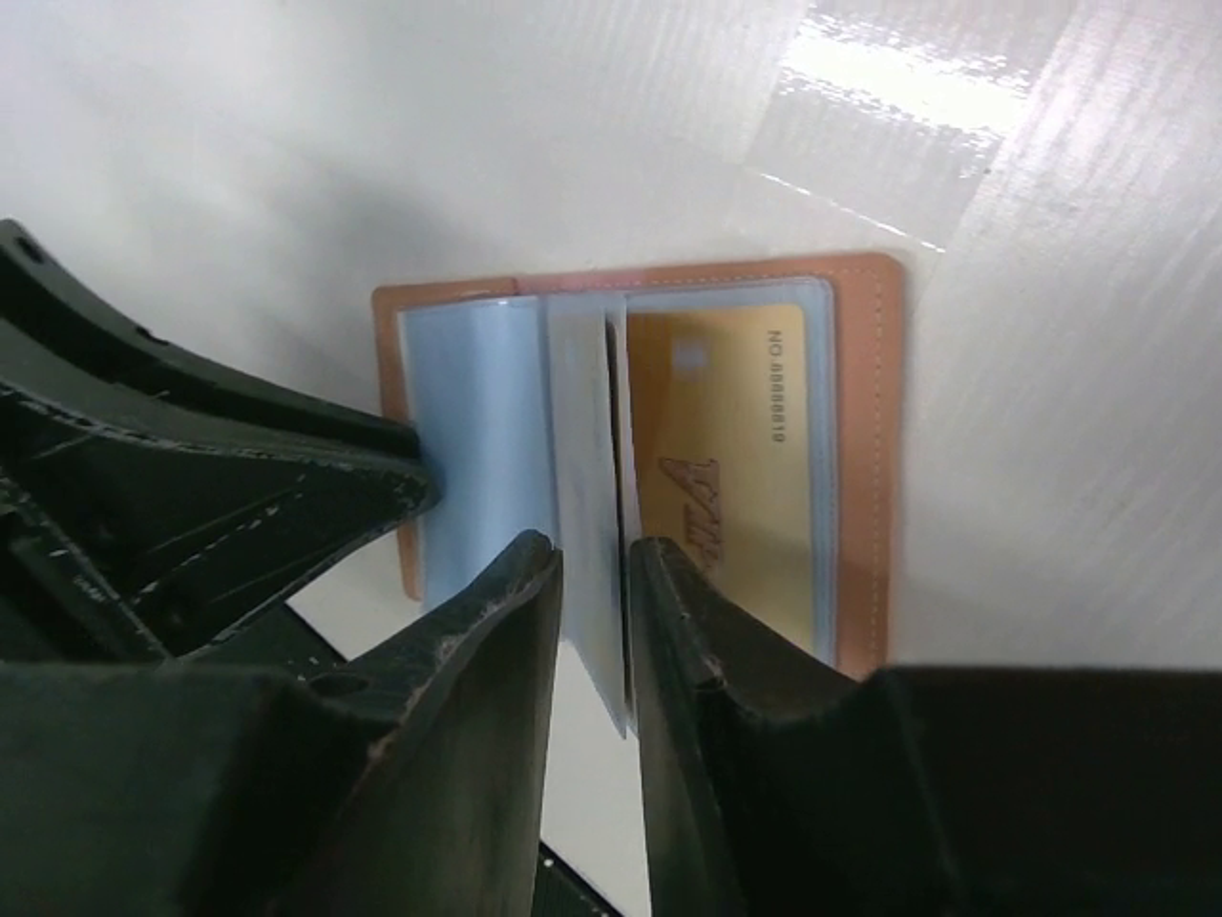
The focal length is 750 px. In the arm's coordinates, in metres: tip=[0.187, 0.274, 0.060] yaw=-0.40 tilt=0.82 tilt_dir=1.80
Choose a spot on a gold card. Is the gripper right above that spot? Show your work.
Gold card: at (736, 478)
Spot straight below the gripper: (687, 495)
Gap right in the image ≈ 0.012 m
Gap up in the image ≈ 0.006 m
Image right, in the arm's axes = (cos(yaw), sin(yaw)) = (cos(-0.40), sin(-0.40)) = (0.921, -0.389)
Image up, in the arm's axes = (-sin(yaw), cos(yaw)) = (0.389, 0.921)
Move = gap right · image right + gap up · image up = 0.012 · (0.921, -0.389) + 0.006 · (0.389, 0.921) = (0.013, 0.001) m
Goal = tip + move = (0.187, 0.274) + (0.013, 0.001) = (0.200, 0.275) m
Length of the move = √(0.013² + 0.001²) = 0.013 m
Lined up (within 0.02 m)? 0.013 < 0.02, so yes
